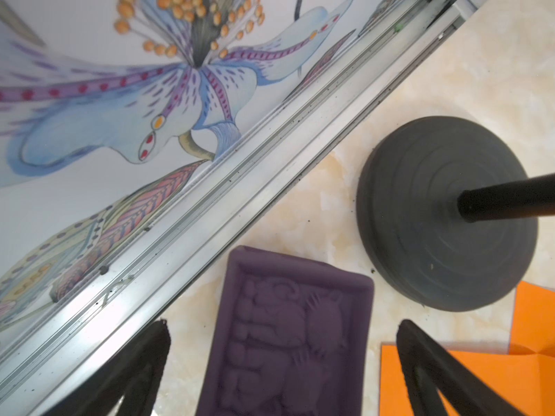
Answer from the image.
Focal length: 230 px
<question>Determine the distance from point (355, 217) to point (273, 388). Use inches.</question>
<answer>It's about 3.7 inches.</answer>
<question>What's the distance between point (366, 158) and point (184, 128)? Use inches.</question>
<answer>4.3 inches or so.</answer>
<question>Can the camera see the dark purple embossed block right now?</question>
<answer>yes</answer>
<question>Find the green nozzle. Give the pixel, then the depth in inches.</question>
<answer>I'd need a view that shows the green nozzle, and this one doesn't.</answer>
